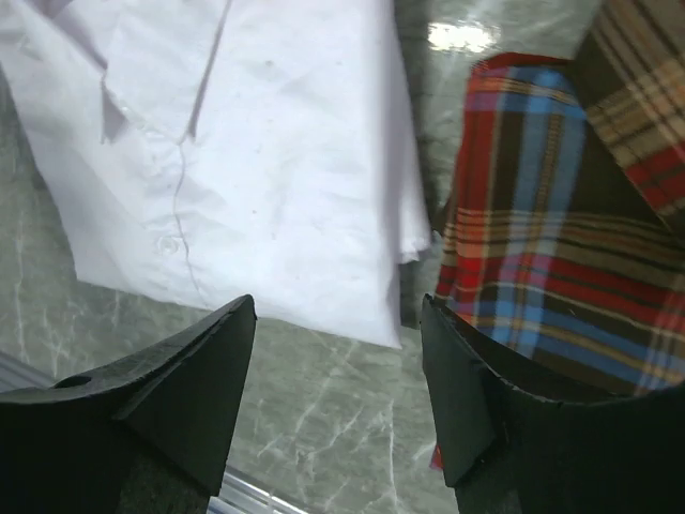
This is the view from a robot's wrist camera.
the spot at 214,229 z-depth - 24.5 centimetres.
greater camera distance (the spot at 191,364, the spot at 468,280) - The spot at 468,280.
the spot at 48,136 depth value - 29.4 centimetres.
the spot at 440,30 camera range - 18.8 centimetres.
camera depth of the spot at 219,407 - 11.0 centimetres.
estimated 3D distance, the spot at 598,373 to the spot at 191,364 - 17.8 centimetres.
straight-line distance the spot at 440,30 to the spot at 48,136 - 27.6 centimetres.
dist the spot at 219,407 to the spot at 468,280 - 12.4 centimetres.
